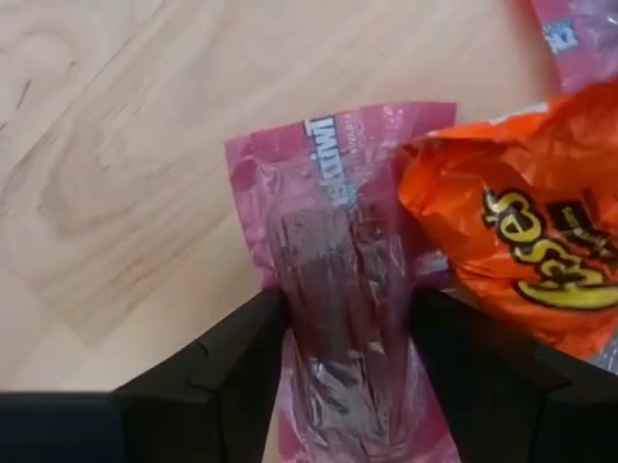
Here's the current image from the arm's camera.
The orange wrapper near column 551, row 232 has a depth from the camera of 7 cm.
In camera coordinates, the pinkish-mauve wrapper near column 339, row 219 has a depth of 9 cm.
The camera's distance to point column 214, row 199 comes out to 9 cm.
Point column 610, row 199 appears at a camera distance of 7 cm.
